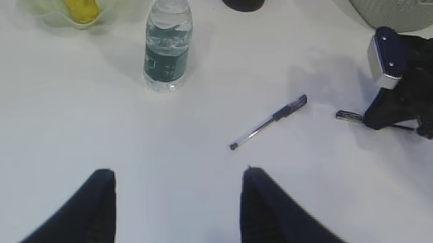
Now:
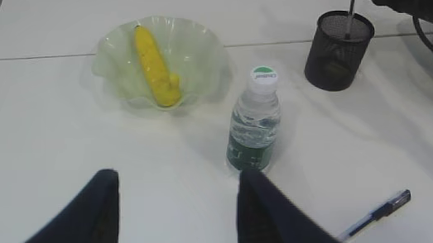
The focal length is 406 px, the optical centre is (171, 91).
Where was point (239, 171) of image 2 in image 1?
[155, 82]
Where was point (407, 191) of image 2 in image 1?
[304, 95]
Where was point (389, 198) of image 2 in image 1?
[288, 102]
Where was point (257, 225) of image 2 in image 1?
on the gripper
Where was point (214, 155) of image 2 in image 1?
[133, 70]
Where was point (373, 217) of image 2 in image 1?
[274, 118]
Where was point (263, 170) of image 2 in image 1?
[178, 81]
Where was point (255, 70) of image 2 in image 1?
out of view
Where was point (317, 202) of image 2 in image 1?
[226, 107]
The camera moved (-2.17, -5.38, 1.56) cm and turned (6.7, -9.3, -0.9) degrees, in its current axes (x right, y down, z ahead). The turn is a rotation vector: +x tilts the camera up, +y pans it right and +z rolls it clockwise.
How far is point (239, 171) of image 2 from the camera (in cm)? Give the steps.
In image 1: (155, 82)
Lens distortion: small
Corrected for the turn = (155, 82) rotated by (-6.7, 9.3, 0.9) degrees = (221, 130)
Disparity in y = 130 - 171 = -41 px
Pixels from centre = 130 - 91 = 39 px
Depth = (focal length * move down - pixels from centre * move ahead) / disparity = (406 * (-5.38) - 39 * 1.56) / (-41) = (-2184.28 - 60.84) / (-41) = -2245.12 / (-41) = 54.8 cm
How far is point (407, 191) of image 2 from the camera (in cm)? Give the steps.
In image 1: (304, 95)
Lens distortion: small
Corrected for the turn = (304, 95) rotated by (-6.7, 9.3, 0.9) degrees = (383, 148)
Disparity in y = 148 - 191 = -43 px
Pixels from centre = 148 - 91 = 57 px
Depth = (focal length * move down - pixels from centre * move ahead) / disparity = (406 * (-5.38) - 57 * 1.56) / (-43) = (-2184.28 - 88.92) / (-43) = -2273.2 / (-43) = 52.9 cm
